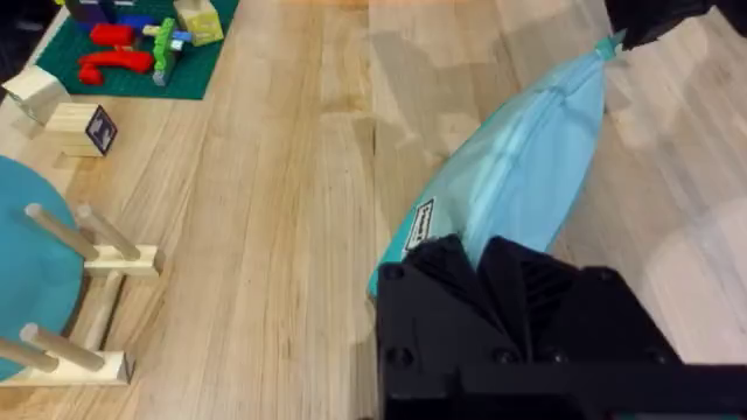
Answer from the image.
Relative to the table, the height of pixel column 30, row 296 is 38 mm.
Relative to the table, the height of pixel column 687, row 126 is 0 mm.
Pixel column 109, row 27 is 26 mm above the table.
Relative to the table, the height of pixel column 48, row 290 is 30 mm.
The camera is 260 mm above the table.
